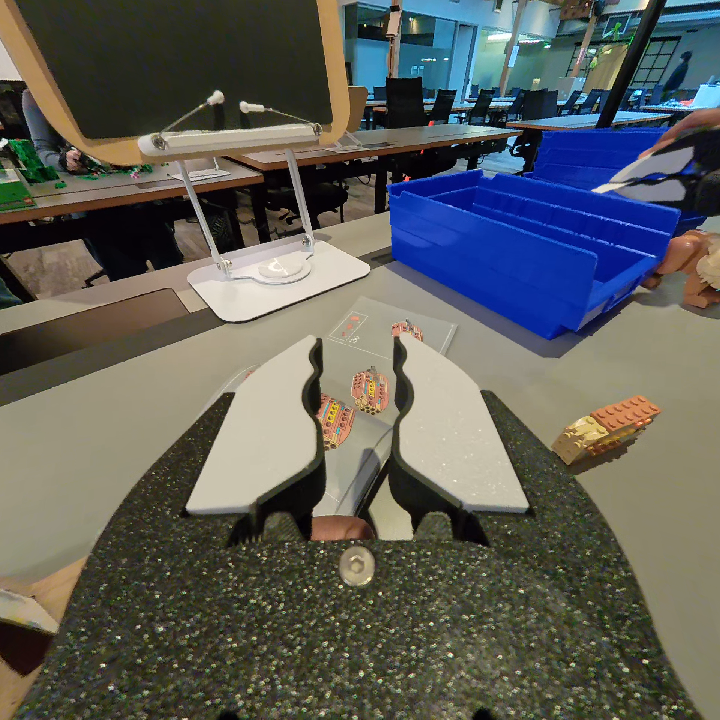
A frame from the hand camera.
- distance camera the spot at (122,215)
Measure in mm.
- Around 1361 mm
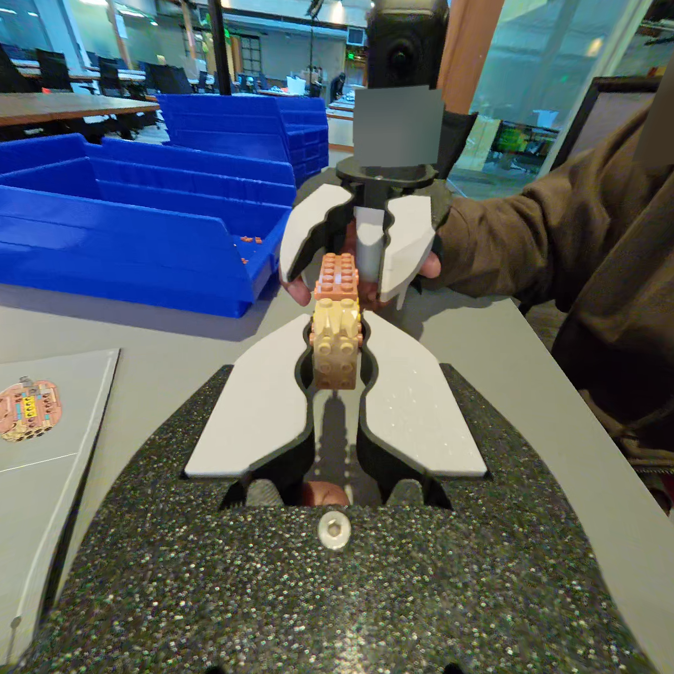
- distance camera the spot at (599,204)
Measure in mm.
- Around 293 mm
